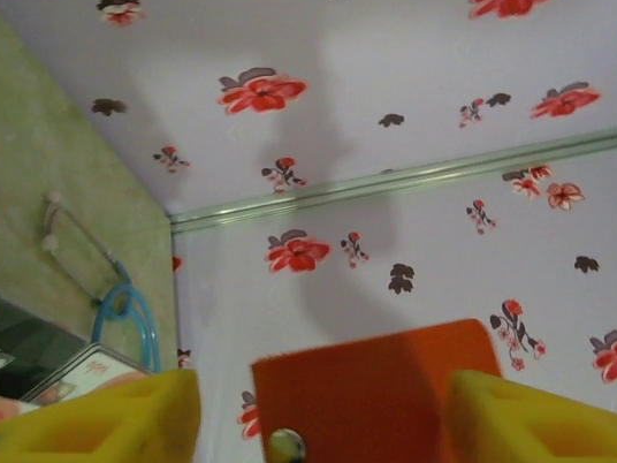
What distance separates the spot at pixel (33, 166) from the camera?
1. 42.7 cm
2. 92.1 cm
1. 42.7 cm
What distance separates the spot at pixel (598, 226) from the camera?
1. 81.9 cm
2. 45.6 cm
3. 25.4 cm
1. 81.9 cm
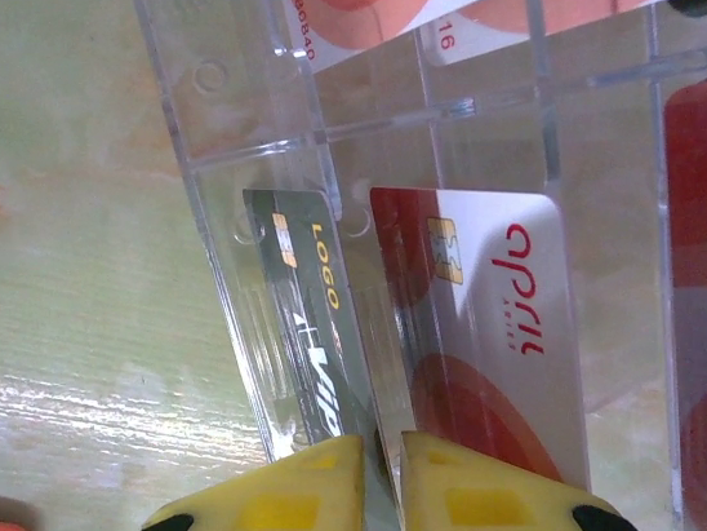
What distance separates the spot at pixel (205, 29) from the camera?
1. 22.2 cm
2. 41.9 cm
3. 11.8 cm
3. 11.8 cm
What distance separates the spot at pixel (315, 434) from the camera?
1. 6.3 cm
2. 3.3 cm
3. 12.2 cm
4. 23.4 cm
3. 12.2 cm
